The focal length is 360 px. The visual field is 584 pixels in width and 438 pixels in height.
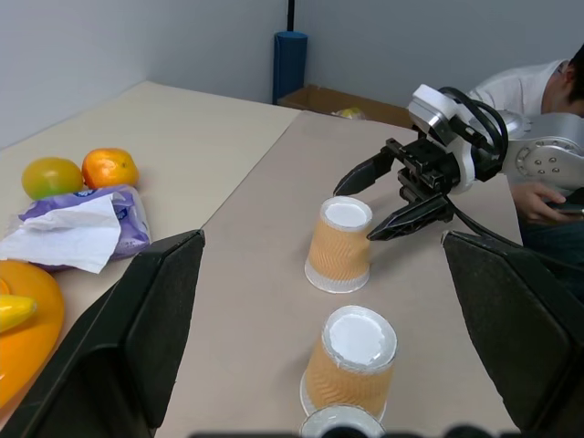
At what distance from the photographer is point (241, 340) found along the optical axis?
331 mm

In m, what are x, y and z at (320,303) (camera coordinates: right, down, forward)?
(0.029, 0.083, 0.370)

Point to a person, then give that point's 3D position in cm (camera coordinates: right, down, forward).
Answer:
(538, 87), at (62.2, -34.4, 89.6)

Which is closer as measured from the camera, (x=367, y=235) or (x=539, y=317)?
(x=539, y=317)

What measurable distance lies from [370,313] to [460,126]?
0.598 feet

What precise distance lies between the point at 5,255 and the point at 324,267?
1.027 feet

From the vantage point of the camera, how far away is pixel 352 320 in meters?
0.256

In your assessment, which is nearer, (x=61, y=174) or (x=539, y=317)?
(x=539, y=317)

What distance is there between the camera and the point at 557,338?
0.061 metres

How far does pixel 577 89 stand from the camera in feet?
2.698

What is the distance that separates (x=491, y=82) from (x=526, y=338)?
1060 mm

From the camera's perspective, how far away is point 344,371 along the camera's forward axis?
0.234 m

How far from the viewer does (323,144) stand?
0.650 meters

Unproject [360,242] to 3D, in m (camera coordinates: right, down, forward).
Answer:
(0.067, 0.020, 0.353)

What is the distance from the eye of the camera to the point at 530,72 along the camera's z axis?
3.000 feet

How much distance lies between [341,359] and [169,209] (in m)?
0.331

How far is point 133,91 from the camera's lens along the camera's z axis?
2.664 feet

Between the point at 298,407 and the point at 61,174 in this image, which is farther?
the point at 61,174
